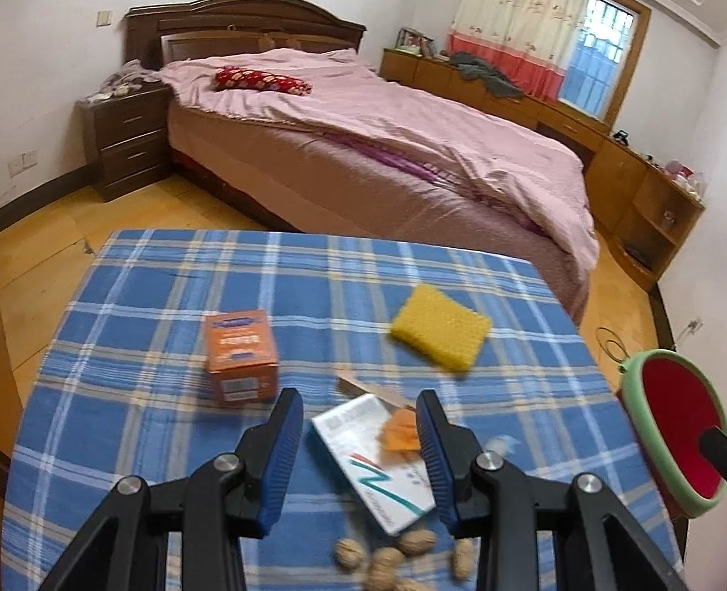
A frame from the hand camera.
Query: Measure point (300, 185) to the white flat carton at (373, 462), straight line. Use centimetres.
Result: approx 103.2 centimetres
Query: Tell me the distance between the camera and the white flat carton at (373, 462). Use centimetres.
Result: Its depth is about 18.9 centimetres.
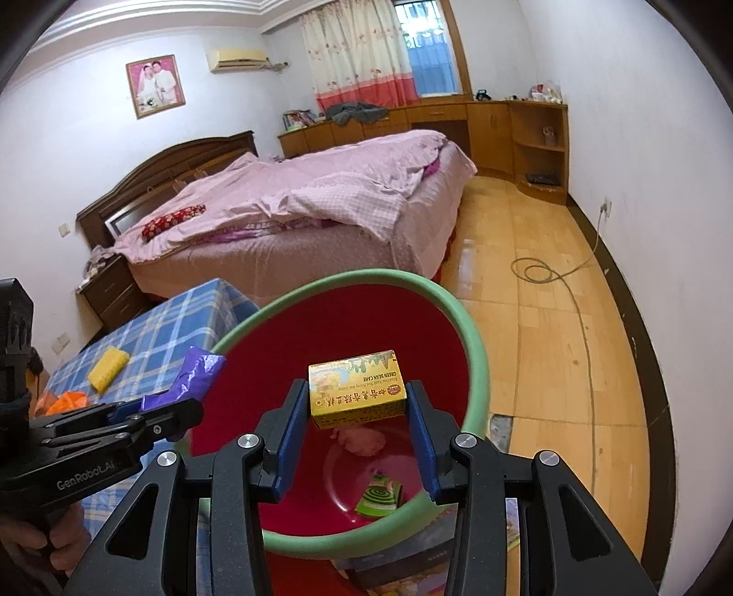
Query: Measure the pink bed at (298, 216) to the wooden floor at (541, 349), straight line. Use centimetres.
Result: approx 89.5 centimetres
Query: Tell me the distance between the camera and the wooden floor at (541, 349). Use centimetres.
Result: Its depth is about 82.4 centimetres.
